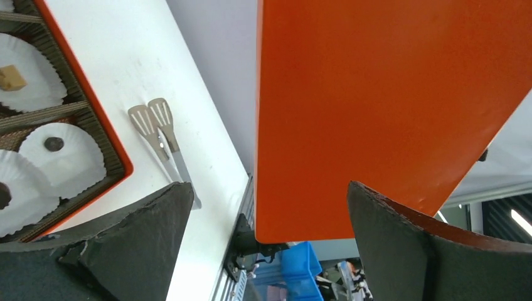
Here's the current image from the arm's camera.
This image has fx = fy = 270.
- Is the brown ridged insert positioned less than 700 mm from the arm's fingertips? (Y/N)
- Y
